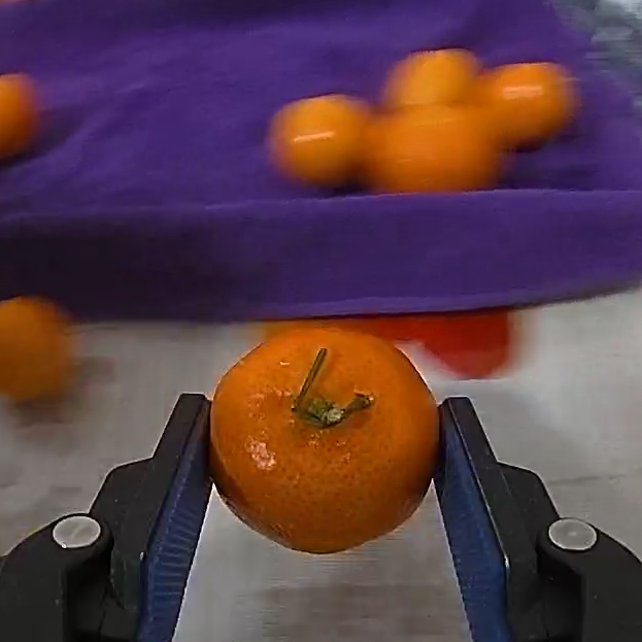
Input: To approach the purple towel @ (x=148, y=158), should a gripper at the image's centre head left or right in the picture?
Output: left
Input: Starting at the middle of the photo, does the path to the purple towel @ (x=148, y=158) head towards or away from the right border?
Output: away from
